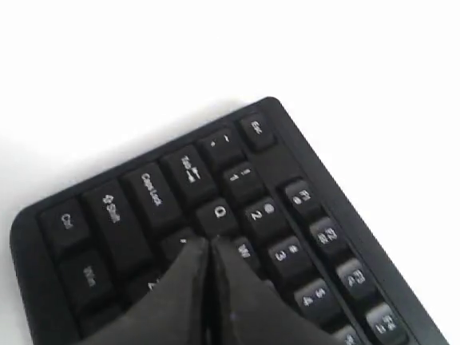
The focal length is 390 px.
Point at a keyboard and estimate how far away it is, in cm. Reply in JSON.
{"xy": [244, 179], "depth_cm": 17.3}
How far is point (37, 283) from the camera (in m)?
0.158
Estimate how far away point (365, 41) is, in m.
0.234
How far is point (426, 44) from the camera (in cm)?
23.6
